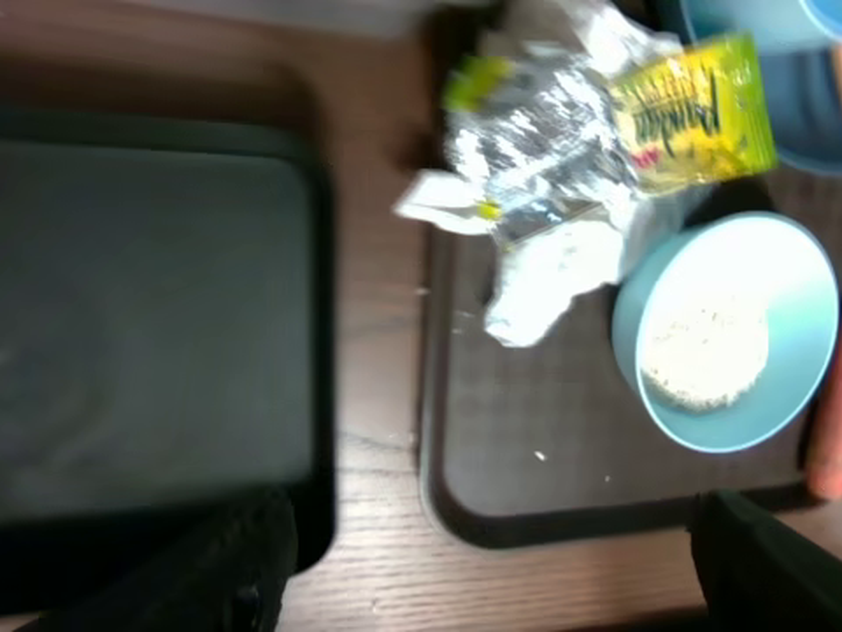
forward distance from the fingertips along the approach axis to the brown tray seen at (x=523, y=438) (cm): 17.7
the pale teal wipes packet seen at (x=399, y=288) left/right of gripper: not in view
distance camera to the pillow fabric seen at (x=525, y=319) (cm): not found
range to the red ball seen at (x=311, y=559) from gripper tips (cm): not in frame
